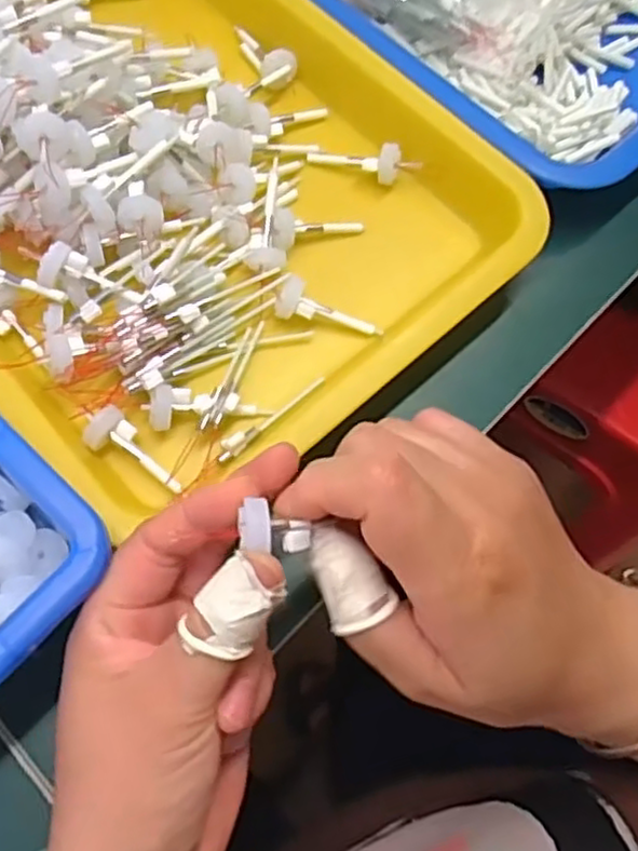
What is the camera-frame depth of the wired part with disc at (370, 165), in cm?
39.3
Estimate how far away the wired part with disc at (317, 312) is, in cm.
35.6
